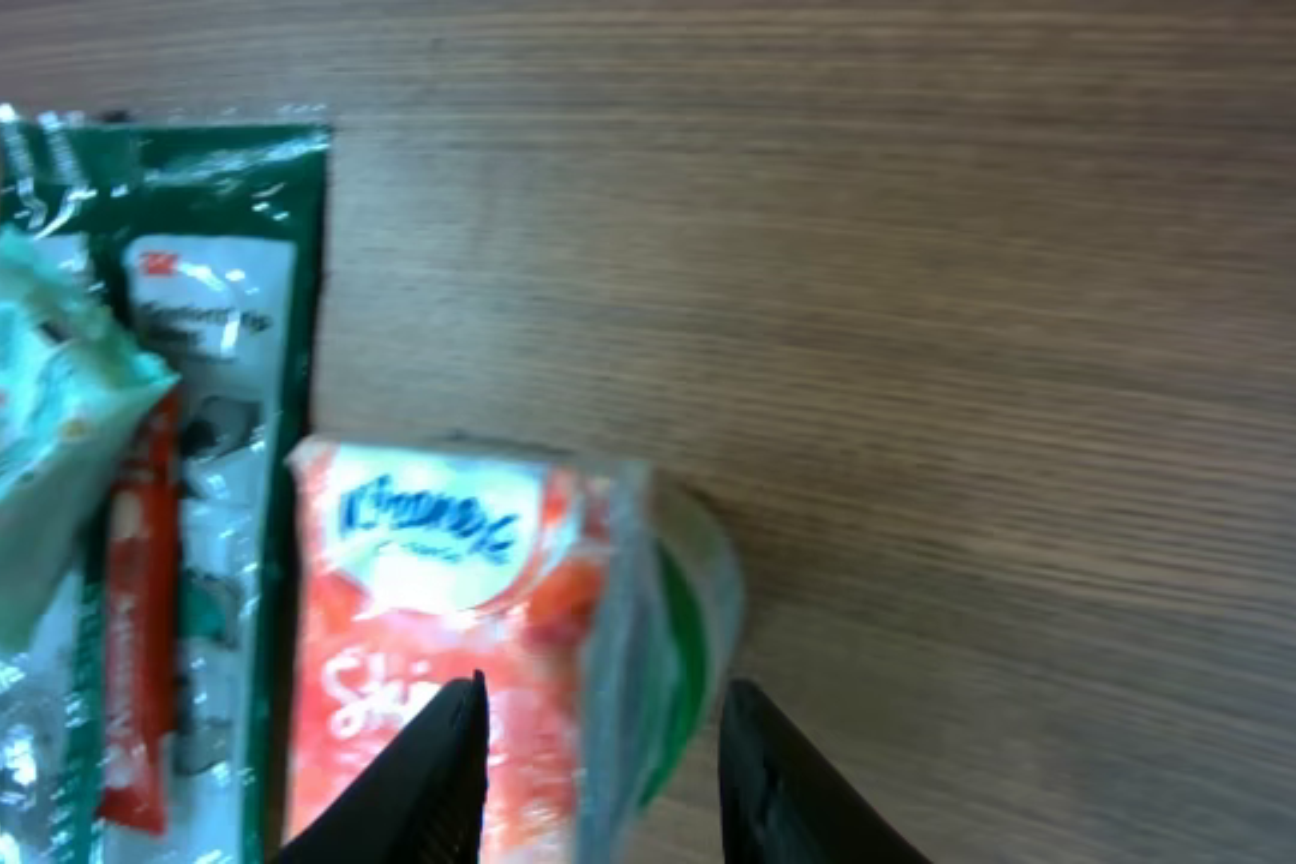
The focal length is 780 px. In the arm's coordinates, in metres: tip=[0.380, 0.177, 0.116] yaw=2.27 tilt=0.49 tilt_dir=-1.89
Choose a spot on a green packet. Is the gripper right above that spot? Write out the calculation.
Green packet: pixel (169, 207)
Going straight down, the gripper lands at: (659, 638)
Error right in the picture ≈ -0.188 m
Error up in the picture ≈ 0.107 m
Picture right, in the arm's axes = (cos(yaw), sin(yaw)) = (cos(2.27), sin(2.27)) = (-0.644, 0.765)
Picture up, in the arm's axes = (-sin(yaw), cos(yaw)) = (-0.765, -0.644)
Move = error right * picture right + error up * picture up = -0.188 * (-0.644, 0.765) + 0.107 * (-0.765, -0.644) = (0.039, -0.213) m
Goal = tip + move = (0.380, 0.177) + (0.039, -0.213) = (0.419, -0.036) m
Distance to move = sqrt(0.039^2 + (-0.213)^2) = 0.217 m
Lined up (within 0.02 m)? 0.217 >= 0.02, so no
